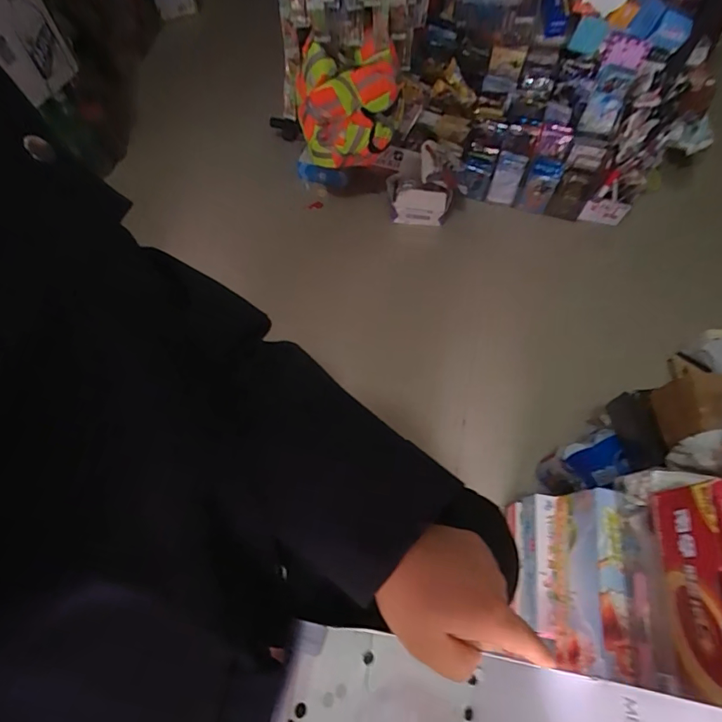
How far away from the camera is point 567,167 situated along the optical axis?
1.04 m

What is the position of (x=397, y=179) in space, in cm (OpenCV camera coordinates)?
(9.3, -46.3, 110.9)

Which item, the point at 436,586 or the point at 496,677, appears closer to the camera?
the point at 436,586

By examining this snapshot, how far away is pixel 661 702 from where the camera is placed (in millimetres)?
263

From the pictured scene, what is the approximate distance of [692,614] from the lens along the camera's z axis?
1.365ft

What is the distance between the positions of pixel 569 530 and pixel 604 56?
1017 mm

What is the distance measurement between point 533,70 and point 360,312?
91.7 centimetres

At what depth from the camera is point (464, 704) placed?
387 millimetres

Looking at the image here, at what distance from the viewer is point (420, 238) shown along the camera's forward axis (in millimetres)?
1146

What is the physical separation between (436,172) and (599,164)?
0.40 metres

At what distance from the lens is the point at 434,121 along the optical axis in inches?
40.12

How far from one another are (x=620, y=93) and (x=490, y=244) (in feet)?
1.51

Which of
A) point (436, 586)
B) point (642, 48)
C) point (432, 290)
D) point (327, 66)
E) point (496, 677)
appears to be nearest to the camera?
point (436, 586)

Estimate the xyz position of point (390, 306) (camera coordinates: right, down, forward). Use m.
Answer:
(0.107, -0.196, 1.575)

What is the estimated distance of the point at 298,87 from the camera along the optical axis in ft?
3.10

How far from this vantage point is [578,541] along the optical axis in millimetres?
566

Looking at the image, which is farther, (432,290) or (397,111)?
(432,290)

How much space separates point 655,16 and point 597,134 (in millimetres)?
229

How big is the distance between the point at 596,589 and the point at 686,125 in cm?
124.6

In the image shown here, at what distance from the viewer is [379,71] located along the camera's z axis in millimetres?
858

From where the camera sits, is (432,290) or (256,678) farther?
(432,290)

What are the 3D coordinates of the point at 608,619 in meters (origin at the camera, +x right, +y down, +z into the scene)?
(0.281, 0.294, 0.495)

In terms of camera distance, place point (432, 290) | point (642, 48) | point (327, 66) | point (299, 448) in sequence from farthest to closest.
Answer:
1. point (432, 290)
2. point (642, 48)
3. point (327, 66)
4. point (299, 448)
